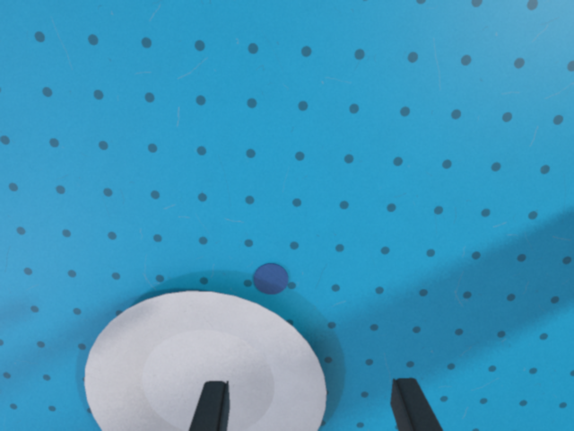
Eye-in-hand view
1. Does the hand have to go higher or lower in its camera image to point at the surface at x=549, y=416?
down
2. How far do the arm's fingertips sit from the coin at x=271, y=278? [cm] Number only.
17.5
3. gripper has to go right for the plate at x=197, y=347? (yes/no)
No.
4. so is the surface at x=549, y=416 left of the tool tip or what
(yes/no)
No.
